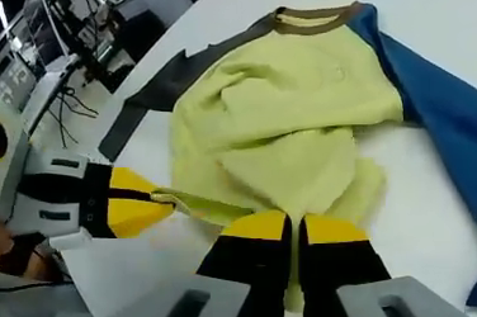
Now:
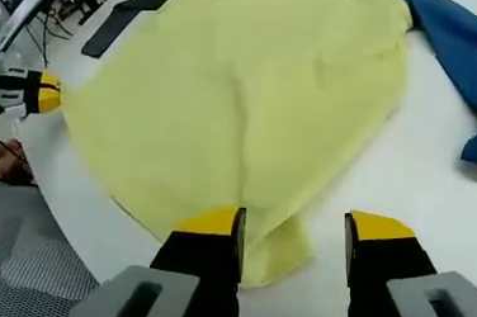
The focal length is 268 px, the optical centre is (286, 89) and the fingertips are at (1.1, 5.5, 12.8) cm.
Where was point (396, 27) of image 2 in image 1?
[394, 123]
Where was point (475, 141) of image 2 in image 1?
out of view
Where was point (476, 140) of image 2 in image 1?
out of view
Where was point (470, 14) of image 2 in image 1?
[472, 93]
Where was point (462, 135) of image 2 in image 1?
[470, 268]
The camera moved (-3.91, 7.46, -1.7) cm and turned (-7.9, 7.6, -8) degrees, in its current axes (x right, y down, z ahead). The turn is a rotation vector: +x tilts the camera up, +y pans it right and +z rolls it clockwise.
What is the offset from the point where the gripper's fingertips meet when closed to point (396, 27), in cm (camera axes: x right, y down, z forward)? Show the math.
In image 1: (394, 123)
Lens distortion: too large to triangulate
Depth by eye ≈ 22.2 cm
Right of the camera ≈ 9.9 cm
Down from the camera ≈ -5.6 cm
Offset = (right, down, depth) - fingertips = (9.9, -5.6, 22.2) - (1.1, 5.5, 12.8) = (8.8, -11.1, 9.4) cm
Would the fingertips close on that exact spot? no
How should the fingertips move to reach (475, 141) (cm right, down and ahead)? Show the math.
In image 1: out of view, so can't triangulate
Depth by eye ≈ 14.1 cm
Right of the camera ≈ 12.3 cm
Down from the camera ≈ 3.4 cm
Offset = (right, down, depth) - fingertips = (12.3, 3.4, 14.1) - (1.1, 5.5, 12.8) = (11.2, -2.1, 1.3) cm
Would the fingertips close on that exact spot? no
